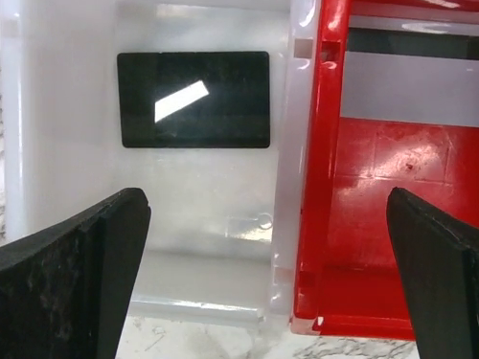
If this photo were rotated 180 degrees, would the white bin seen at 25,104 end up right of centre?
Answer:
Yes.
If the centre marker had to be moved to sit on the white bin seen at 25,104, should the marker go right or left?
Answer:
Left.
